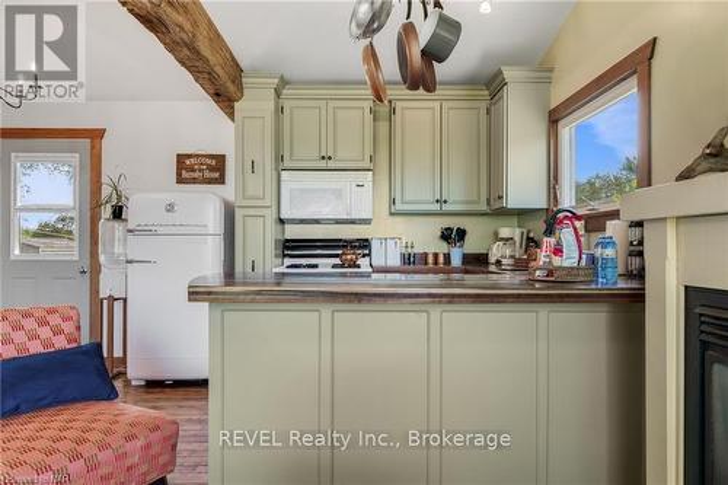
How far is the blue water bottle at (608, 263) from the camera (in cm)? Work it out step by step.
Endpoints: (605, 235), (607, 285)
Real size ≈ 20.3 cm
Size in pixels = √((607 − 605)² + (285 − 235)²) = 50 px
Focal length ≈ 450 px
Distance = focal length × real size / size in pixels = 450 × 20.3 / 50 = 182.7 cm
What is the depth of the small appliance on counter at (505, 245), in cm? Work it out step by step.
Endpoints: (489, 247), (525, 247)
Real size ≈ 31.0 cm
Size in pixels = 525 − 489 = 36 px
Distance = focal length × real size / size in pixels = 450 × 31.0 / 36 = 387.5 cm
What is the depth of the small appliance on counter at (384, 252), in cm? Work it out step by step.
Endpoints: (370, 252), (401, 252)
Real size ≈ 27.4 cm
Size in pixels = 401 − 370 = 31 px
Distance = focal length × real size / size in pixels = 450 × 27.4 / 31 = 397.7 cm
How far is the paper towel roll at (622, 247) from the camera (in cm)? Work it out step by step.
Endpoints: (617, 219), (619, 274)
Real size ≈ 26.1 cm
Size in pixels = √((619 − 617)² + (274 − 219)²) = 55 px
Distance = focal length × real size / size in pixels = 450 × 26.1 / 55 = 213.5 cm
